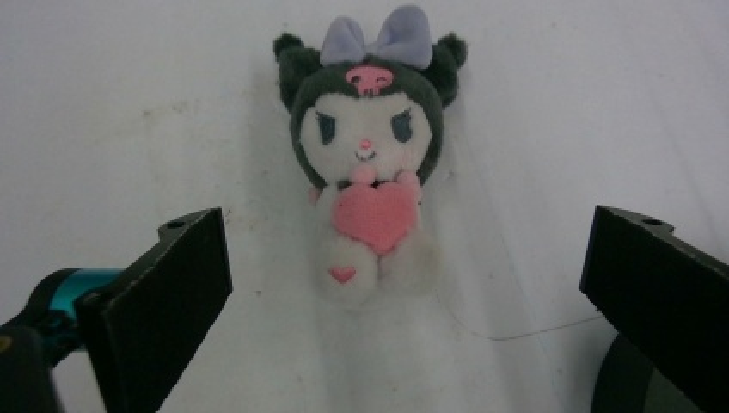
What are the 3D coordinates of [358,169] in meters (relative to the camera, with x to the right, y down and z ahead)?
(-0.002, -0.013, 0.134)

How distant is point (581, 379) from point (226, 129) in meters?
0.206

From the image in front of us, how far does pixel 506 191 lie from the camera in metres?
0.185

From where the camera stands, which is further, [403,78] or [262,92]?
[262,92]

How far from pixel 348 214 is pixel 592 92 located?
0.160 meters

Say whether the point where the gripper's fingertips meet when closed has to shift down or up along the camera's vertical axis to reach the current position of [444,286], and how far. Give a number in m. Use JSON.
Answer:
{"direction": "down", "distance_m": 0.031}

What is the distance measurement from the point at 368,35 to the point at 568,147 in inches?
4.78

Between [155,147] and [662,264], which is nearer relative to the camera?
[662,264]

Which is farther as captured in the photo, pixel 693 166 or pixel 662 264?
pixel 693 166

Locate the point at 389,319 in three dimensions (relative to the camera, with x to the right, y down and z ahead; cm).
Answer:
(1.1, 5.1, 17.0)

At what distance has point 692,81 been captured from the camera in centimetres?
20.1

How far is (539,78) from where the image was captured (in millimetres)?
200

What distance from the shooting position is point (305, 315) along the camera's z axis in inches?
6.69

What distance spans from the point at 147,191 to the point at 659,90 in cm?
27.3

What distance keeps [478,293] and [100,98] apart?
8.60 inches

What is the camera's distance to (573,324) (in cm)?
16.9

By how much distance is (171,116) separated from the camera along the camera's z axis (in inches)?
7.68

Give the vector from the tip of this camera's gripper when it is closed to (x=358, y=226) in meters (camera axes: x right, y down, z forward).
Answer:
(-0.011, 0.000, 0.012)

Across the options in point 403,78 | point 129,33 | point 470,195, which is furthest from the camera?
point 129,33

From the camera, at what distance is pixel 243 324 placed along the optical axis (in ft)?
0.555

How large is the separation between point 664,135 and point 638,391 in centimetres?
13.0

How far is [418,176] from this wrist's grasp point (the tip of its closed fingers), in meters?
0.038

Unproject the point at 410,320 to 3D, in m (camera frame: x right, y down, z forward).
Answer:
(0.021, 0.052, 0.169)

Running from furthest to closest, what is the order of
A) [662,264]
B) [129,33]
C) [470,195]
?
[129,33]
[470,195]
[662,264]

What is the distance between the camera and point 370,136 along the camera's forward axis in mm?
137

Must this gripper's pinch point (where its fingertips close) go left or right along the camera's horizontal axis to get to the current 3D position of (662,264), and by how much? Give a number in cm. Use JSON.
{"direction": "right", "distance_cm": 4.8}

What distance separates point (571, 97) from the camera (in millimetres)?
198
